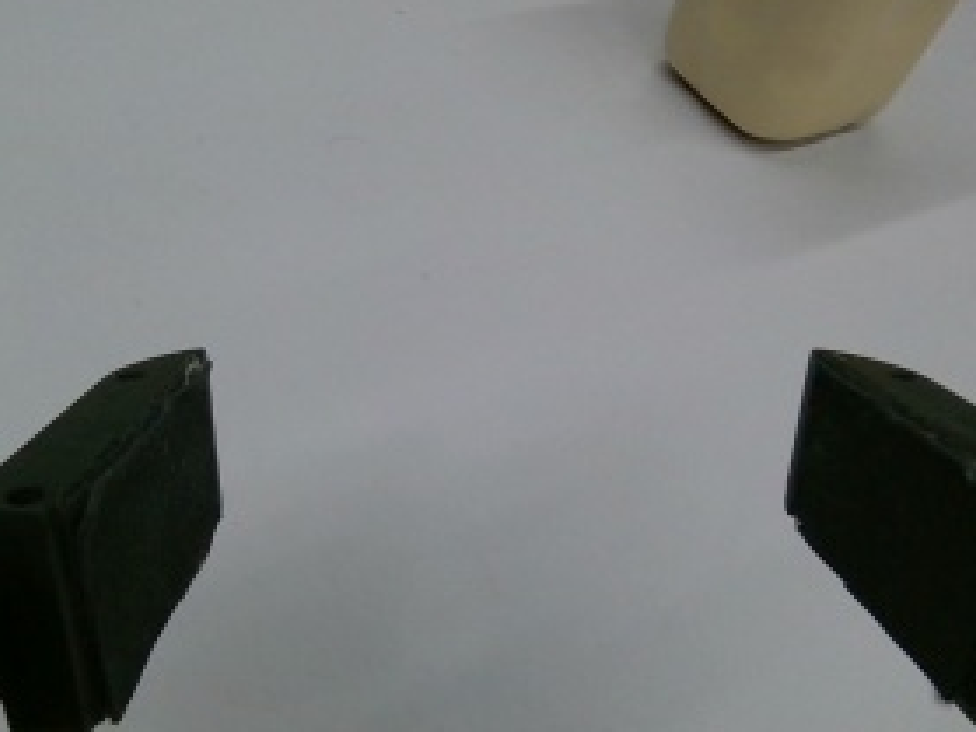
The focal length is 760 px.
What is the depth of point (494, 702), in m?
0.175
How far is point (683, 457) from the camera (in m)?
0.222
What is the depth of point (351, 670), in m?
0.174
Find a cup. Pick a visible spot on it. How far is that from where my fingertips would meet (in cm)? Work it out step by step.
Where the fingertips would meet: at (491, 363), depth: about 10.8 cm
Cup: at (809, 43), depth: about 28.0 cm
Ahead = object depth - fingertip depth = 28.0 - 10.8 = 17.2 cm
Right of the fingertips: about 12.6 cm
Down from the fingertips: about -12.6 cm
Total distance = sqrt(ahead^2 + right^2 + down^2) = sqrt(17.2^2 + 12.6^2 + (-12.6)^2) = 24.8 cm
